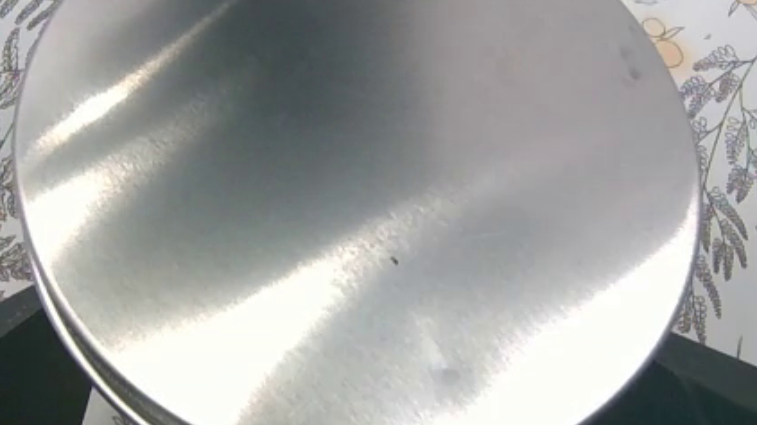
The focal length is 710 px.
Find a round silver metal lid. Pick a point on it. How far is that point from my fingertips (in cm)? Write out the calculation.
Where the fingertips would meet: pixel (313, 281), depth: about 14.9 cm
Round silver metal lid: pixel (359, 207), depth: about 7.8 cm
Ahead = object depth - fingertip depth = 7.8 - 14.9 = -7.1 cm
Right of the fingertips: about 0.6 cm
Down from the fingertips: about -1.7 cm
Total distance = sqrt(ahead^2 + right^2 + down^2) = sqrt((-7.1)^2 + 0.6^2 + (-1.7)^2) = 7.3 cm
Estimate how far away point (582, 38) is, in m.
0.091
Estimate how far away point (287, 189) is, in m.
0.078
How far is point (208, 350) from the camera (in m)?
0.070
